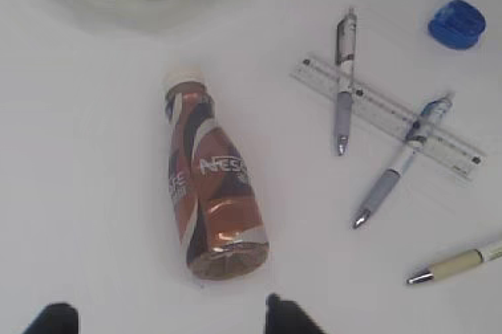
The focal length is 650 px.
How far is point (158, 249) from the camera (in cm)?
47.7
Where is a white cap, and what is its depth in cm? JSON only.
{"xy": [182, 73], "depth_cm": 50.5}
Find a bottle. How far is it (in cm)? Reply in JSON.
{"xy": [218, 219], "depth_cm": 42.5}
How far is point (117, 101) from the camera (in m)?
0.54
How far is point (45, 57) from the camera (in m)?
0.56
